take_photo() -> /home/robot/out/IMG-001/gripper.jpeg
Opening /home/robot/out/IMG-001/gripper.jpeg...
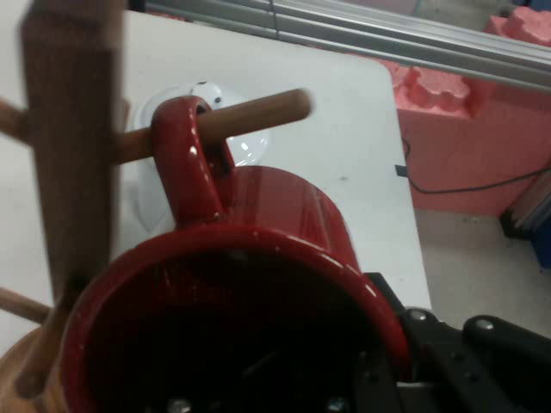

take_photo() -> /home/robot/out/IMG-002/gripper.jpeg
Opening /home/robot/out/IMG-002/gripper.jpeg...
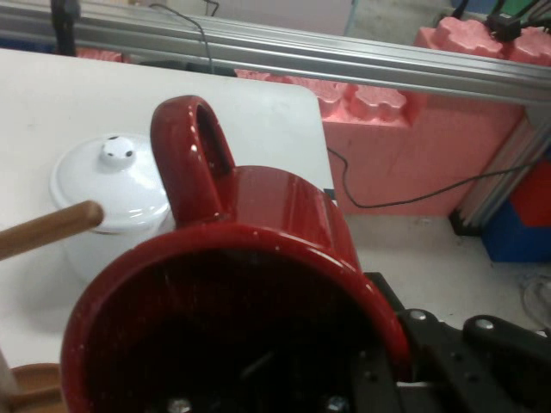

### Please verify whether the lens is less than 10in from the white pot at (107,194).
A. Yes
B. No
B.

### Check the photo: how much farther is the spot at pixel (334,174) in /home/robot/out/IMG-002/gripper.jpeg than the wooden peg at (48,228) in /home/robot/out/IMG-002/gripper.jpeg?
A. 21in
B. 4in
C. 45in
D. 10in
C.

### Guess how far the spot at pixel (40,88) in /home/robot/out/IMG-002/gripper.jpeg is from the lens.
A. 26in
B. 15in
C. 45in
A.

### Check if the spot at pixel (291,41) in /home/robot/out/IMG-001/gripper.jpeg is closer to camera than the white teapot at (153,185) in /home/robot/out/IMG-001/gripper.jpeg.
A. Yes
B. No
B.

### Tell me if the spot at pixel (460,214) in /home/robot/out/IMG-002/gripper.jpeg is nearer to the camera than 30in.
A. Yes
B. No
B.

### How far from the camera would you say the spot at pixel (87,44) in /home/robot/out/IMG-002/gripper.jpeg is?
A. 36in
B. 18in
A.

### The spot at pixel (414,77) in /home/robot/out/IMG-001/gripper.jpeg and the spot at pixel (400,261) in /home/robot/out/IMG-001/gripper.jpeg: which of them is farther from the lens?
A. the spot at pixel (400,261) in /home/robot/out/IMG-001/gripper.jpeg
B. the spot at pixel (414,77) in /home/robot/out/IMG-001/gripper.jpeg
B.

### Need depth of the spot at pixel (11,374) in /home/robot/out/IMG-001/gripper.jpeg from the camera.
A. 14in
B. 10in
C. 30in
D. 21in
A.

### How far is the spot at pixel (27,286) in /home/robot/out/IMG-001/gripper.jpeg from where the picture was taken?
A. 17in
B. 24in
A.

